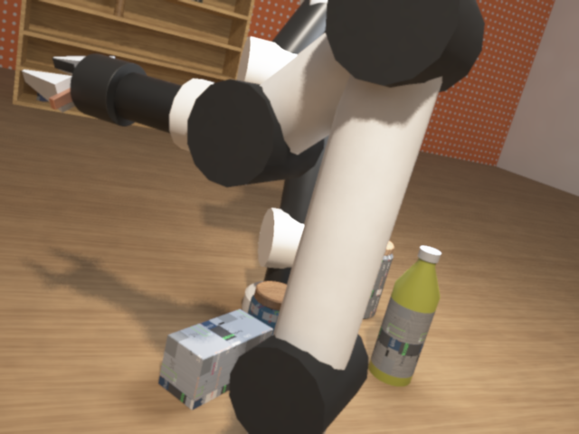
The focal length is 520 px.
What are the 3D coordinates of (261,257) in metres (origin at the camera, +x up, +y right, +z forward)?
(-0.066, -0.046, 0.839)

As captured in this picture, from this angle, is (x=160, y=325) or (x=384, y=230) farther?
(x=160, y=325)

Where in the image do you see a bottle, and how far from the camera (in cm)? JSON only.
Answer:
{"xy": [407, 321], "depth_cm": 72.6}

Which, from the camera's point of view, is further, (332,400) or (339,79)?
(332,400)

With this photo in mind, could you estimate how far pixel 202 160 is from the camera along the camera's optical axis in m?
0.42

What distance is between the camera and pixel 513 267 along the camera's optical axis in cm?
153.8

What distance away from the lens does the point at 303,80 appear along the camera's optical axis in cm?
36.6

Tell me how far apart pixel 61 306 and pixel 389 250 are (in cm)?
53.7

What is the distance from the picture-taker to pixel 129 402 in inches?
23.07

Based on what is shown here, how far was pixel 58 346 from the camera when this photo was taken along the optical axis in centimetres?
65.2

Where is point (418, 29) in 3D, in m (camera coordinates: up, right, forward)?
(0.109, 0.075, 0.300)

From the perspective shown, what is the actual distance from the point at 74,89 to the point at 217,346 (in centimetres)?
32.4

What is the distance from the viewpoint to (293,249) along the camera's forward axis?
0.79 m

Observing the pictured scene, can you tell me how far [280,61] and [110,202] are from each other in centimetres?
64.0

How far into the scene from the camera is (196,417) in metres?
0.59

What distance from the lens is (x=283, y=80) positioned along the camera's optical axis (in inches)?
14.97

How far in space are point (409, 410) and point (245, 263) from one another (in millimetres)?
473

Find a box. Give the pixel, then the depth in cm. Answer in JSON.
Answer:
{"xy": [208, 356], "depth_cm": 58.7}

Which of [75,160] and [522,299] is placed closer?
[522,299]
